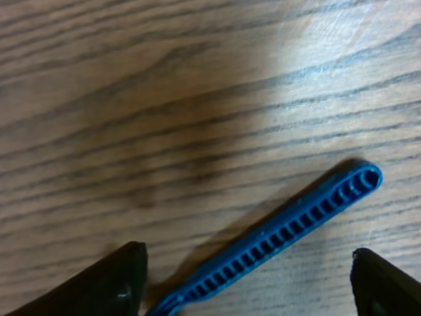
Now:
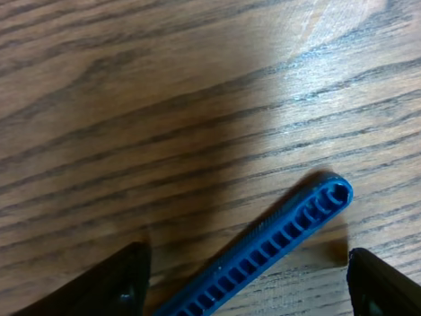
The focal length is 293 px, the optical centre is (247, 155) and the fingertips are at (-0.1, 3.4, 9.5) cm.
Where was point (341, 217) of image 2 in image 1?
[368, 199]
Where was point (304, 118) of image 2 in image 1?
[345, 112]
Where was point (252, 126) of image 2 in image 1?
[300, 115]
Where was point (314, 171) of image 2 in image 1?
[349, 158]
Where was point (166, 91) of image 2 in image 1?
[228, 79]
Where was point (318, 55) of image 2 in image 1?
[363, 57]
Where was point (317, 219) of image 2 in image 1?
[349, 198]
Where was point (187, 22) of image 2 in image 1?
[253, 21]
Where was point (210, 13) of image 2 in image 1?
[274, 14]
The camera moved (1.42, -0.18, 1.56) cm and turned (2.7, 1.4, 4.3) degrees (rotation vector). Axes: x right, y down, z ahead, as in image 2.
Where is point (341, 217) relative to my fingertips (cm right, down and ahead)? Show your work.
In image 1: (368, 199)
Lens distortion: small
With the camera's turn undone = (368, 199) rotated by (-2.7, -1.4, -4.3) degrees = (364, 204)
Shift in x = 364 - 341 = 23 px
Pixels from centre = 364 - 247 = 117 px
Depth = (focal length * move right - pixels from centre * move ahead) / shift = (293 * 1.42 - 117 * 1.56) / 23 = (416.06 - 182.52) / 23 = 233.54 / 23 = 10.2 cm
Right of the camera = (x - centre x) * depth / focal length = (341 - 247) * 10.2 / 293 = 3.3 cm
Down from the camera = (y - centre y) * depth / focal length = (217 - 155) * 10.2 / 293 = 2.2 cm
Offset = (right, down, depth) - fingertips = (3.3, 2.2, 10.2) - (-0.1, 3.4, 9.5) = (3.4, -1.2, 0.7) cm
Between the fingers? maybe
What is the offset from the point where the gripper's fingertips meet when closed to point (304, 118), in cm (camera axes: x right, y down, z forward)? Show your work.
In image 1: (345, 112)
Lens distortion: small
With the camera's turn undone = (345, 112) rotated by (-2.7, -1.4, -4.3) degrees = (334, 119)
Shift in x = 334 - 304 = 30 px
Pixels from centre = 334 - 247 = 87 px
Depth = (focal length * move right - pixels from centre * move ahead) / shift = (293 * 1.42 - 87 * 1.56) / 30 = (416.06 - 135.72) / 30 = 280.34 / 30 = 9.3 cm
Right of the camera = (x - centre x) * depth / focal length = (304 - 247) * 9.3 / 293 = 1.8 cm
Down from the camera = (y - centre y) * depth / focal length = (118 - 155) * 9.3 / 293 = -1.2 cm
Offset = (right, down, depth) - fingertips = (1.8, -1.2, 9.3) - (-0.1, 3.4, 9.5) = (1.9, -4.6, -0.2) cm
Between the fingers? no
